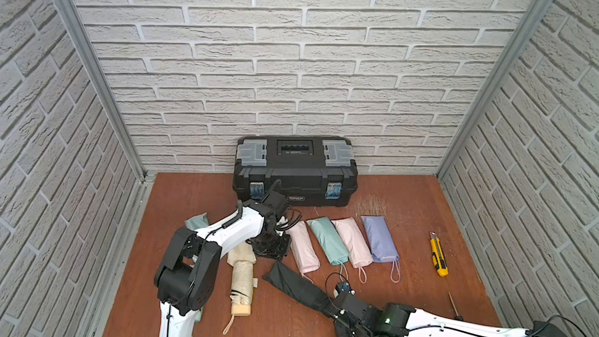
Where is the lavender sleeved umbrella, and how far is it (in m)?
(382, 244), 0.999 m
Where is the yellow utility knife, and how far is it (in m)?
(439, 258), 0.984 m
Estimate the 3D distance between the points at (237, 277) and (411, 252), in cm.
56.5
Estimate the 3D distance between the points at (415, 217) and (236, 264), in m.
0.645
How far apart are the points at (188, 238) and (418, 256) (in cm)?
76.6
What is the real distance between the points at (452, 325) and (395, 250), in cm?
47.2
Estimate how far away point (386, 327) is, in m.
0.588
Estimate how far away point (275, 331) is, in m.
0.861
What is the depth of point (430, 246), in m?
1.028
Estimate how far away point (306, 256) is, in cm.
95.2
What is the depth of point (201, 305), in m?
0.565
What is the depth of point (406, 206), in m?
1.134
